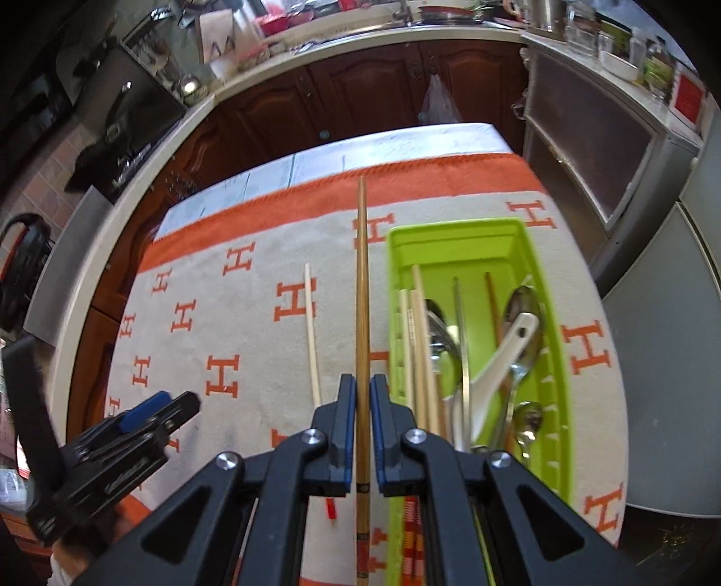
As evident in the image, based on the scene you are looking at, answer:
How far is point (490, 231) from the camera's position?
0.675 feet

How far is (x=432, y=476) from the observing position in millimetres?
61

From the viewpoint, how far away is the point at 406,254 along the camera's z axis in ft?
0.775

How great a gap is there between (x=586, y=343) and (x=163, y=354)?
1.527 feet

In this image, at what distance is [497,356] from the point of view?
17.0 centimetres

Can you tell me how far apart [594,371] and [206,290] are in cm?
42.6

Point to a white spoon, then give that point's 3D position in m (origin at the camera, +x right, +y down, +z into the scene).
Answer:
[500,356], at (0.094, 0.031, 0.169)

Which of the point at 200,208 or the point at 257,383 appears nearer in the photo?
the point at 257,383

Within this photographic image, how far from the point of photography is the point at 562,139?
0.506m

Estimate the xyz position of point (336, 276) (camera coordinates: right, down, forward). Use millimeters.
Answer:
(-25, -33, 268)

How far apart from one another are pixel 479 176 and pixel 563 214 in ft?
2.109

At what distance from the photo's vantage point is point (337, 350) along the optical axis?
0.235m

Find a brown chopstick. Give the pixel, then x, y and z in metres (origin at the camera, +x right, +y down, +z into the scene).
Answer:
(362,289), at (0.000, -0.012, 0.147)

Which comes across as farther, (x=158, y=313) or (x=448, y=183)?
(x=158, y=313)

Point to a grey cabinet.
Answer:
(600, 153)

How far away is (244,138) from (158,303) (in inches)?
32.59

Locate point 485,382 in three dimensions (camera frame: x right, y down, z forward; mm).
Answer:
(85, 49, 173)

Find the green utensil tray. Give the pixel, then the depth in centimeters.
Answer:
(455, 235), 21.4 centimeters

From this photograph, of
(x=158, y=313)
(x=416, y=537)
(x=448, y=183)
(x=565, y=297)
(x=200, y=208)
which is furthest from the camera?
(x=200, y=208)

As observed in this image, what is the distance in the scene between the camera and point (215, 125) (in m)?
0.694

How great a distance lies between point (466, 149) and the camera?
0.316 metres
